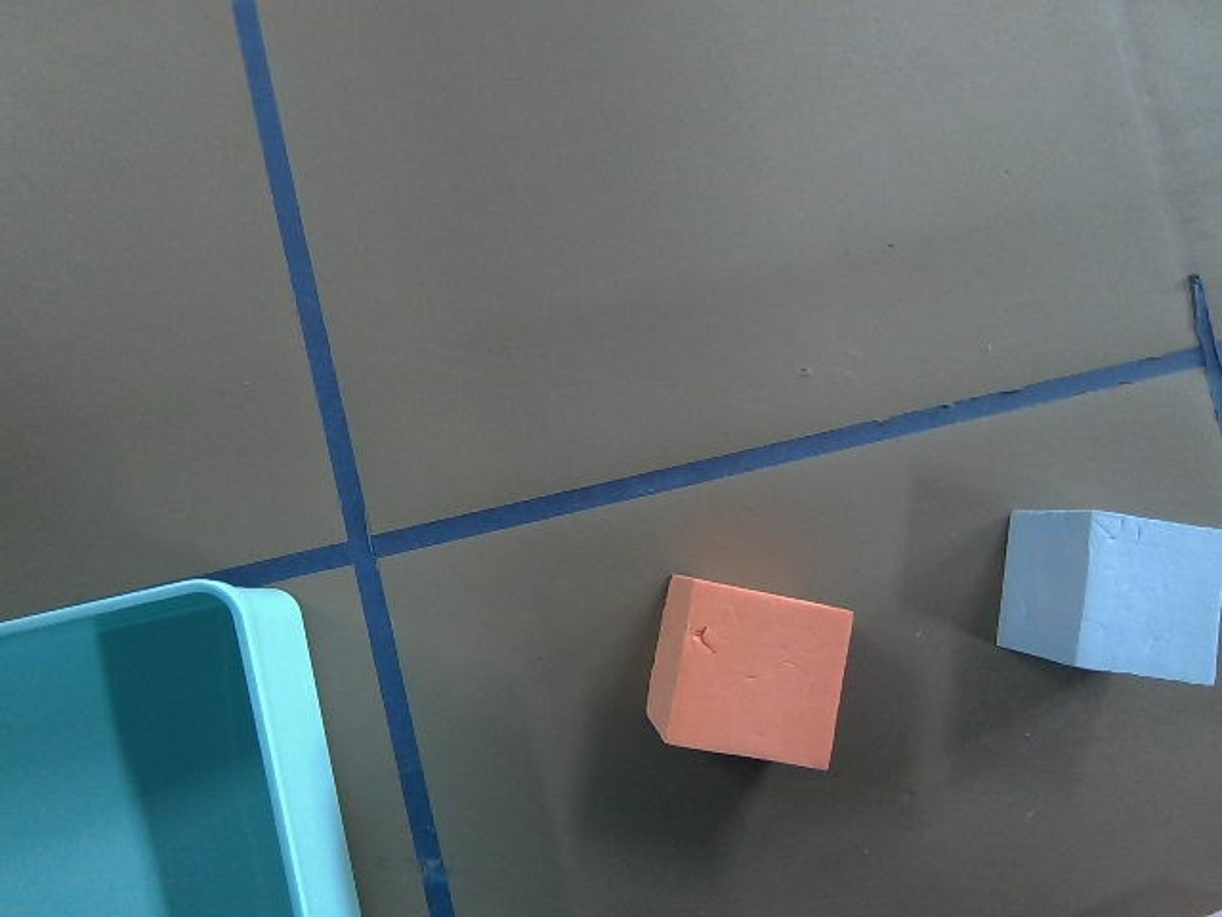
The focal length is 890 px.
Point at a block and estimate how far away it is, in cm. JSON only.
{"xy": [749, 663], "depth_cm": 32.7}
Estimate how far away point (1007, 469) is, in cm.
40.5
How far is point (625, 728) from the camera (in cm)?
37.9
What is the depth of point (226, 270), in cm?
37.5
